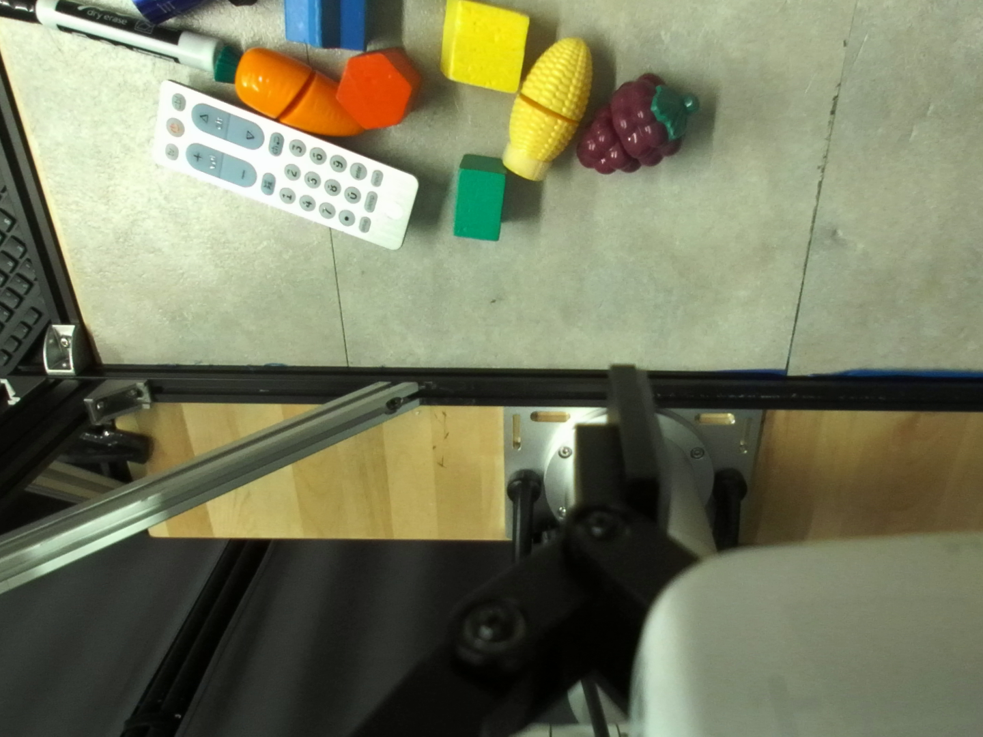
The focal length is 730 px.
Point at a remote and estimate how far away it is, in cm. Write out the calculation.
Pixel: (220, 144)
Endpoints: (157, 120), (409, 214)
Span in pixels = sqrt((409 - 157)**2 + (214 - 120)**2) = 269 px
Real span ~ 14.9 cm
Distance from the camera = focal length * real span / span in pixels = 730 * 14.9 / 269 = 40.4 cm
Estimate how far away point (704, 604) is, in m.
0.08
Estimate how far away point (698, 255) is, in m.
0.47
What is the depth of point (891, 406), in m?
0.51
